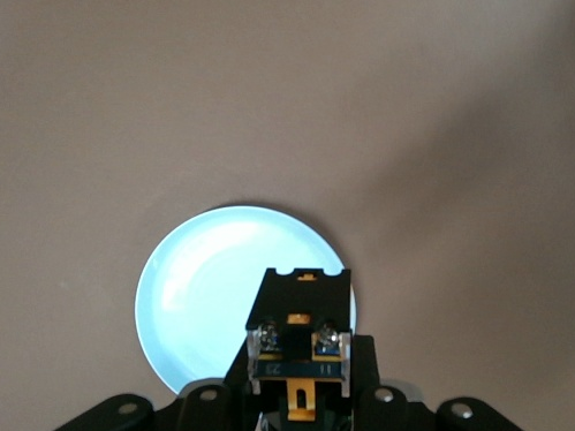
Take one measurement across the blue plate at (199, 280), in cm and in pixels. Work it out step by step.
Real span ≈ 17.0 cm
Edges: (144, 351), (292, 218)
Span in the image = sqrt((292 - 144)^2 + (351 - 218)^2) = 199 px
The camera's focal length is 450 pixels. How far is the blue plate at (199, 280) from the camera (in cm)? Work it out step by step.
Distance from the camera = focal length * real span / span in the image = 450 * 17.0 / 199 = 38.4 cm
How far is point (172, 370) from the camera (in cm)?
38.3
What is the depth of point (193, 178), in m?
0.377
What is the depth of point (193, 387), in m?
0.126
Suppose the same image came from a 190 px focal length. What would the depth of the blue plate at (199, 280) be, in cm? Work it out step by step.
Distance from the camera = focal length * real span / span in the image = 190 * 17.0 / 199 = 16.2 cm
